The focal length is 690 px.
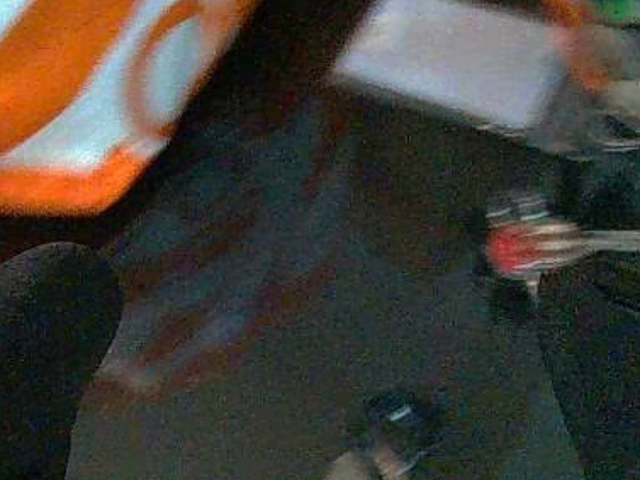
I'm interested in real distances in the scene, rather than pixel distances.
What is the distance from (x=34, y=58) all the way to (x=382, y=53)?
146 mm

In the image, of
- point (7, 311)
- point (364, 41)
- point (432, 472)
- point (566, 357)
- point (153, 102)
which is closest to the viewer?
point (7, 311)

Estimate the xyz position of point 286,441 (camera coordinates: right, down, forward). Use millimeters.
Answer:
(-12, 68, 235)

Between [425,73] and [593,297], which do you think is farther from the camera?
[425,73]

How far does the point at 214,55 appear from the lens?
0.286m

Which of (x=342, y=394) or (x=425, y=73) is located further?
(x=425, y=73)

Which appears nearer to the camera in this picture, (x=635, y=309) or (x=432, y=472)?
(x=635, y=309)

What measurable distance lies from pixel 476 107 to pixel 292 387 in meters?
0.131

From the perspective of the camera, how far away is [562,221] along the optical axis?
0.258 m

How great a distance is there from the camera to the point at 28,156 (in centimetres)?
23.8

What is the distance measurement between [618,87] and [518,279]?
0.310 feet

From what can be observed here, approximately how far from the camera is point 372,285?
0.254m

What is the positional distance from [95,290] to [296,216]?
0.584 feet

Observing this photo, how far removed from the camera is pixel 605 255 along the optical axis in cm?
25.0

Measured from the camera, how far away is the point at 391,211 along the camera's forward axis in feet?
0.869

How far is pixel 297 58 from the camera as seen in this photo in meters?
0.299

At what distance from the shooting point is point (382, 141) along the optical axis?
0.278 metres

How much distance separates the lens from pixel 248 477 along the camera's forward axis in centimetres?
23.2

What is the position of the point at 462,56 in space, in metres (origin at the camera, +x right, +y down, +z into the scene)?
(0.058, -0.076, 0.291)

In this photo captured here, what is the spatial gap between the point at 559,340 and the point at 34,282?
69 mm

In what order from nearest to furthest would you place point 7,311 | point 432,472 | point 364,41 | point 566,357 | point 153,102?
point 7,311 → point 566,357 → point 432,472 → point 153,102 → point 364,41

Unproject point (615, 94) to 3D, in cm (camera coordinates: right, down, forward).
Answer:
(11.5, -5.7, 28.1)
